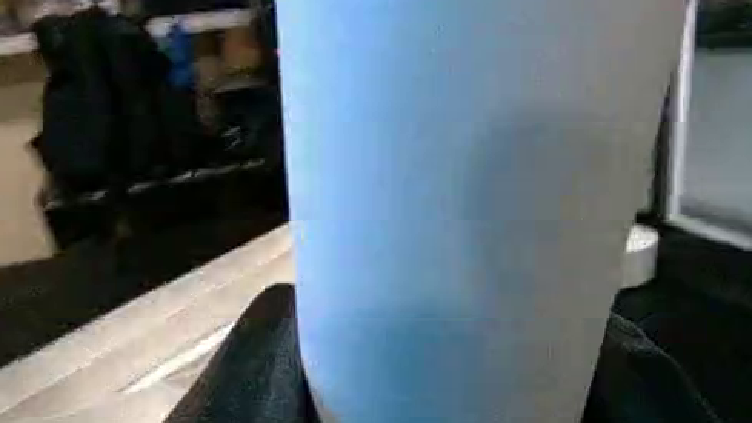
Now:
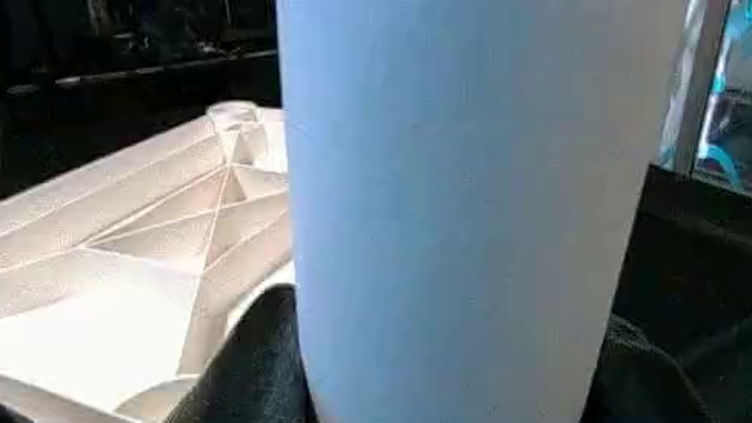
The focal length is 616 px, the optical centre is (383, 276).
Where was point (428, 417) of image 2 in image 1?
moved
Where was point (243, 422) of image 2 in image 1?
on the gripper
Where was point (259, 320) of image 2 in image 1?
on the gripper
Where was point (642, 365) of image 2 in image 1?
on the gripper
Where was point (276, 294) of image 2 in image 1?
on the gripper
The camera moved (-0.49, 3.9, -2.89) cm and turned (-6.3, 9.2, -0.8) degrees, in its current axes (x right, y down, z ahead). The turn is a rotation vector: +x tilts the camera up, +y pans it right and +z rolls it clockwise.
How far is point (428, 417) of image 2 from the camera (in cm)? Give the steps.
Match in image 1: it moved, so can't triangulate
Estimated depth ≈ 6.4 cm
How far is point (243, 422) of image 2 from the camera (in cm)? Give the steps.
Match in image 1: it moves with the camera, so can't triangulate
Estimated depth ≈ 6.1 cm
